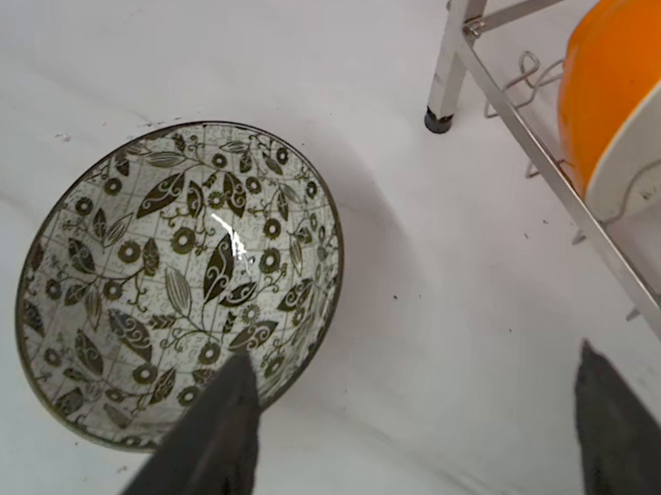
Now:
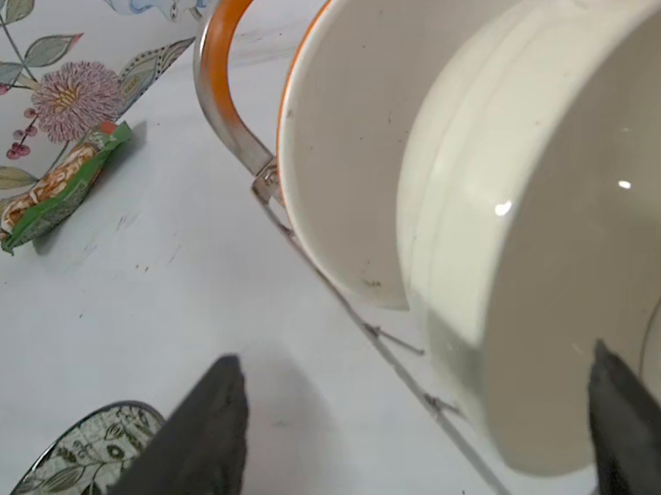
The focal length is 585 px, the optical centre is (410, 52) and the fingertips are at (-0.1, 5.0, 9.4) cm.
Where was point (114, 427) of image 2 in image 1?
[237, 144]
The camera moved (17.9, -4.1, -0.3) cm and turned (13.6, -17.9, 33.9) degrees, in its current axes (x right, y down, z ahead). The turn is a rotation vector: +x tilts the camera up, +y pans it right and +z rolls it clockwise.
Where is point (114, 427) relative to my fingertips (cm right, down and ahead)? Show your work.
In image 1: (237, 144)
Lens distortion: small
Corrected for the turn = (237, 144) rotated by (-13.6, 17.9, -33.9) degrees = (535, 317)
Parallax in x = 535 - 114 = 421 px
Pixels from centre = 535 - 410 = 125 px
Depth = (focal length * move right - pixels from centre * move ahead) / parallax = (585 * 17.9 - 125 * (-0.3)) / 421 = (10471.5 - (-37.5)) / 421 = 10509 / 421 = 25.0 cm
Right of the camera: about -12.7 cm
Down from the camera: about 15.1 cm
Offset = (right, down, depth) - fingertips = (-12.7, 15.1, 25.0) - (-0.1, 5.0, 9.4) = (-12.6, 10.1, 15.6) cm
Is that point where the fingertips would close? no
